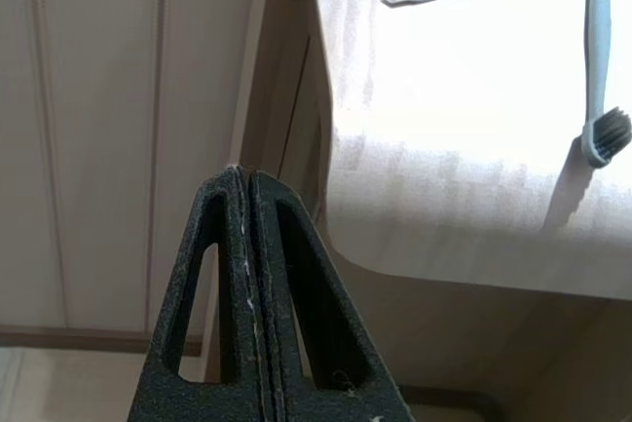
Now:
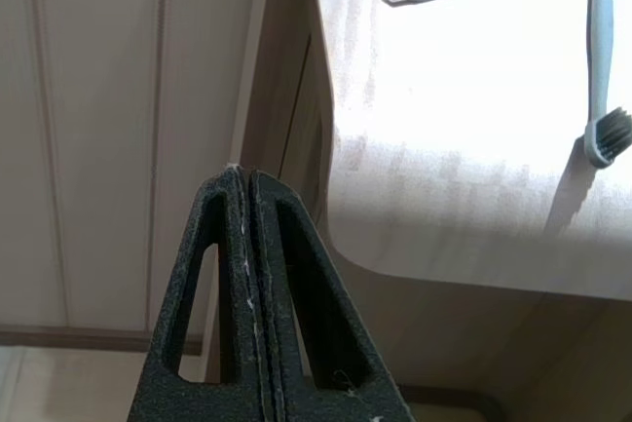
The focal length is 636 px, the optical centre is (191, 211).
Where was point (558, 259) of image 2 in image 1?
[556, 259]
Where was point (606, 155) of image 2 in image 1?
[603, 154]
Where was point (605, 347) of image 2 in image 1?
[604, 348]
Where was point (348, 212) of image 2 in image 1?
[347, 212]
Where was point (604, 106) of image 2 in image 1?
[601, 106]
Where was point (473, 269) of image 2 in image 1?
[472, 268]
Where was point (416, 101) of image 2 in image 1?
[414, 101]
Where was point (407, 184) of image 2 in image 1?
[406, 184]
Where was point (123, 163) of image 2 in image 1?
[122, 164]
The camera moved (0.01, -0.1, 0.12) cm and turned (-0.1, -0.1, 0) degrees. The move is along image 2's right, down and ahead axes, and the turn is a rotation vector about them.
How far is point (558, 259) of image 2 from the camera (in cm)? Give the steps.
Match in image 1: (556, 259)
Lens distortion: small
With the camera's turn undone = (556, 259) rotated by (0.1, 0.1, 0) degrees = (557, 258)
Parallax in x = 557 - 558 = -1 px, too small to triangulate
Depth by eye: about 31.6 cm
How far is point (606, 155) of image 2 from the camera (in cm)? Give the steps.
Match in image 1: (603, 154)
Lens distortion: small
With the camera's turn undone = (603, 154) rotated by (0.1, 0.1, 0) degrees = (605, 153)
Parallax in y = 153 - 155 = -2 px, too small to triangulate
Depth by eye: about 29.7 cm
